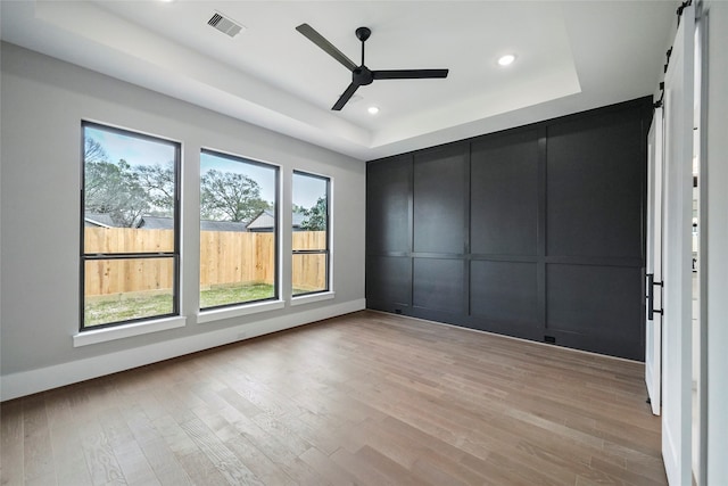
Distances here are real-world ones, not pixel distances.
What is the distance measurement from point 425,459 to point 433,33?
11.2ft

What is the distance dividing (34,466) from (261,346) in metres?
2.19

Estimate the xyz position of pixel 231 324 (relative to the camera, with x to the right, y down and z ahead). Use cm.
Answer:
(-176, 109, 403)

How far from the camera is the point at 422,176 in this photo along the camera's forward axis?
209 inches

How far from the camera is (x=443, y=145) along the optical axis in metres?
5.04

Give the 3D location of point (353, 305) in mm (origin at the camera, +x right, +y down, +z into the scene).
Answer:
(-210, 1214, 5902)

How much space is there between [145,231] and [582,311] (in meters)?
5.24

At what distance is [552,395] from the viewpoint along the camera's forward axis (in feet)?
8.73

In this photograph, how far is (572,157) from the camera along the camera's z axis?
3.82 meters

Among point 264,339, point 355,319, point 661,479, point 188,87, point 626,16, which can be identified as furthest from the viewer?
point 355,319

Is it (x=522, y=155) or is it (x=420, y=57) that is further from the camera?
(x=522, y=155)

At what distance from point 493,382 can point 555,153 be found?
9.78 ft

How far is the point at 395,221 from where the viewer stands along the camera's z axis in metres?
5.70

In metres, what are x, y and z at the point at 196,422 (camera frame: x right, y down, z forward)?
(-1.24, 1.32, 2.24)

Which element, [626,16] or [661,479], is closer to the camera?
[661,479]

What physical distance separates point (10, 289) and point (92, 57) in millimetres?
2140

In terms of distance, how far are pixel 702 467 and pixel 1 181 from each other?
4.73 metres

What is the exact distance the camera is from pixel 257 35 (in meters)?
2.88

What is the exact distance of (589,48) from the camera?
2.52 meters

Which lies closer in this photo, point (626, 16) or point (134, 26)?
point (626, 16)

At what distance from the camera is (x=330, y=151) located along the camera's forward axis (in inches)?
213

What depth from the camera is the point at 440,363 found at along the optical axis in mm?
3371

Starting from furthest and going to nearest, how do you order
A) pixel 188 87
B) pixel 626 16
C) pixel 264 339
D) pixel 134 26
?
pixel 264 339
pixel 188 87
pixel 134 26
pixel 626 16
